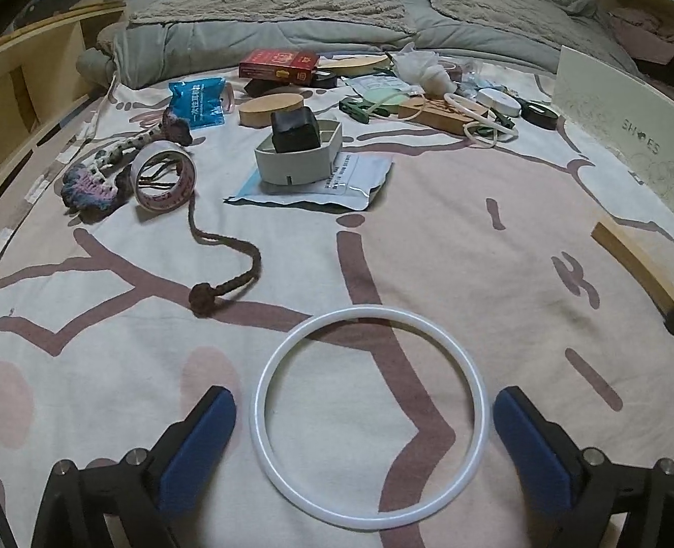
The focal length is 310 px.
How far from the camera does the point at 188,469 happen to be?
0.067m

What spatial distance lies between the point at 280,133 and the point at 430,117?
6.24 inches

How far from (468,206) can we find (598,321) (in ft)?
0.317

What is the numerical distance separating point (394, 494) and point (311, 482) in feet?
0.084

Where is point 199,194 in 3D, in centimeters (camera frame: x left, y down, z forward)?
(9.4, -5.6, 19.5)

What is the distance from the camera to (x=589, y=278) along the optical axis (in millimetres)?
128

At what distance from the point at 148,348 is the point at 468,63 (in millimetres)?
527

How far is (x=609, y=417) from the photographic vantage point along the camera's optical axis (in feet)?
0.259

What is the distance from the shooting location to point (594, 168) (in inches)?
8.70

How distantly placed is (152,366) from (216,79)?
0.314 m

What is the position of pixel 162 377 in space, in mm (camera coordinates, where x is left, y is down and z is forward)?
(71, 39, 106)

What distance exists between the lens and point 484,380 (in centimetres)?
10.0

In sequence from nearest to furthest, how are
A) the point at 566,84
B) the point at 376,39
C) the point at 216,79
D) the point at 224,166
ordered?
the point at 224,166 < the point at 216,79 < the point at 566,84 < the point at 376,39

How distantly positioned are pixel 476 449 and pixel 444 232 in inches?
4.19

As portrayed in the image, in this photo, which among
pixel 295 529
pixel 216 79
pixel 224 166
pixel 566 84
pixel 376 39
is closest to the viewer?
pixel 295 529

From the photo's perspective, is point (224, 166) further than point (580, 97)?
No

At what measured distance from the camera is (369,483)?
0.079m

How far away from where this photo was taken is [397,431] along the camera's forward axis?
0.297 ft

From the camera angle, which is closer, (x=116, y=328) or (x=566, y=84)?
(x=116, y=328)

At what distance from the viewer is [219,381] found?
4.17 inches

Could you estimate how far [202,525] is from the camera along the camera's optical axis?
0.068 metres

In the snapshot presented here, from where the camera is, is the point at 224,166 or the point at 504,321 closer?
the point at 504,321

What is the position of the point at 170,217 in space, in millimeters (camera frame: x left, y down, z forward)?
(107, -38, 178)
